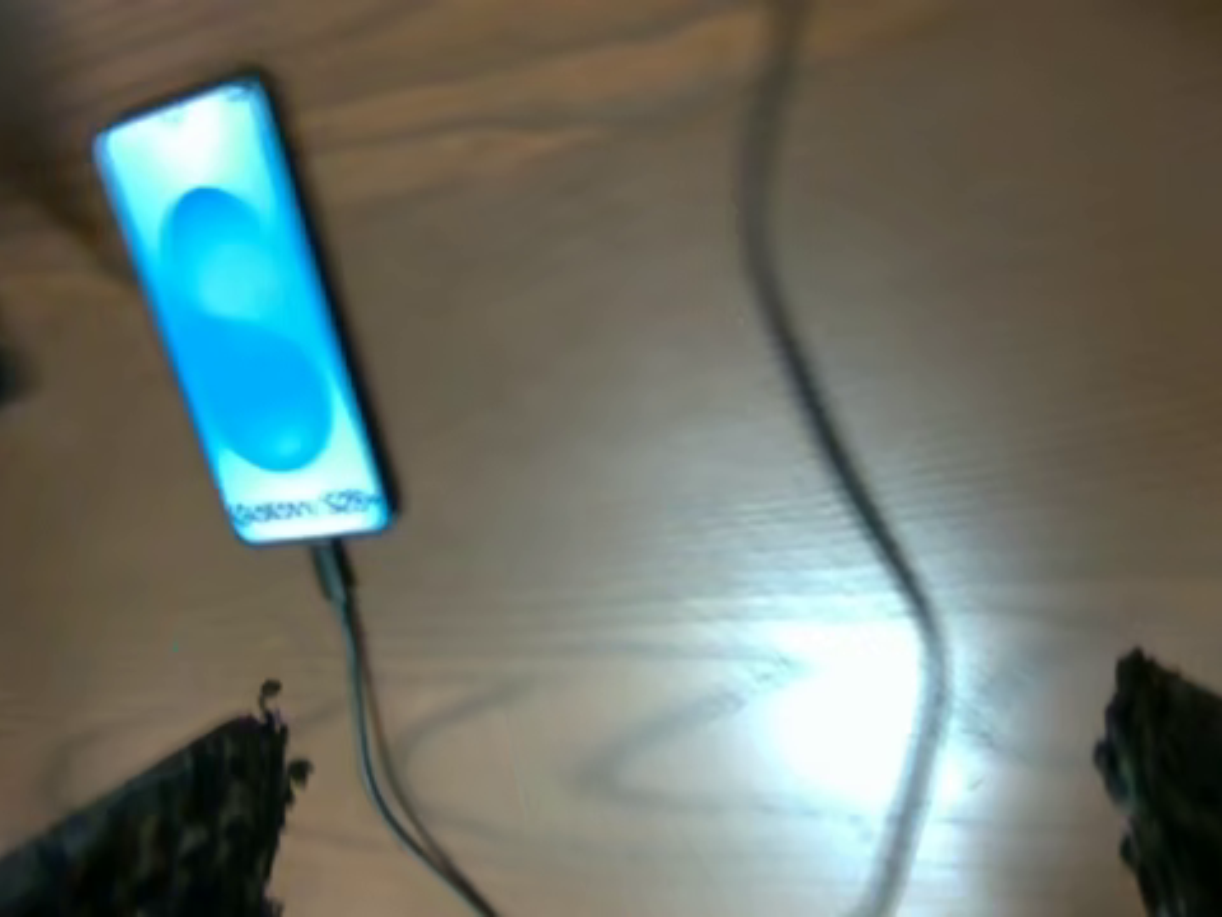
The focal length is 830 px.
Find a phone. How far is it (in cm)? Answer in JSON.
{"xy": [189, 154], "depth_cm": 27.5}
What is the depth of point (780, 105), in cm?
23.1
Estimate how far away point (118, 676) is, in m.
0.38
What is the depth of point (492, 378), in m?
0.28
